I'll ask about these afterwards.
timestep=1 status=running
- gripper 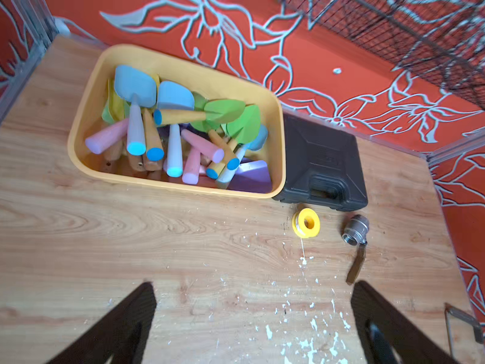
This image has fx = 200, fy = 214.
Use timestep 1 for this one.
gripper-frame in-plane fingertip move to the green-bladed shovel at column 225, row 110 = left by 5.9 centimetres, up by 0.2 centimetres
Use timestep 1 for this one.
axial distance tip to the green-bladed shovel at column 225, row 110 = 41.7 centimetres
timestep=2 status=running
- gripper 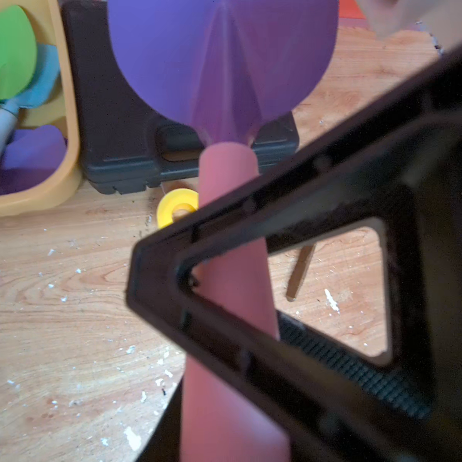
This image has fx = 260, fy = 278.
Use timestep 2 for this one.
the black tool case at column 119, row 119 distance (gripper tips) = 23.5 centimetres
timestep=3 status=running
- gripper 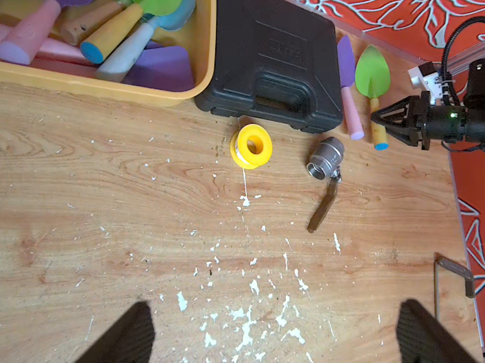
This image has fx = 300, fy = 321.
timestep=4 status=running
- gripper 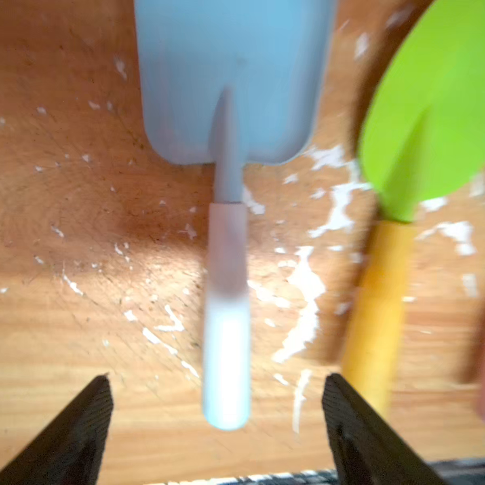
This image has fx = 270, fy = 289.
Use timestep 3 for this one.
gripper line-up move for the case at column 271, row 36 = left by 0.2 centimetres, up by 1.8 centimetres
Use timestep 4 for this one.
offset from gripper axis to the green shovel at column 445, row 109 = right by 10.9 centimetres, up by 8.0 centimetres
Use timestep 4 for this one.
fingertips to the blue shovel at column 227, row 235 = 5.6 centimetres
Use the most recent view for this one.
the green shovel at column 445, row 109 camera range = 12.9 centimetres
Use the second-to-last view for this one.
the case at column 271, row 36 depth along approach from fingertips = 40.7 centimetres
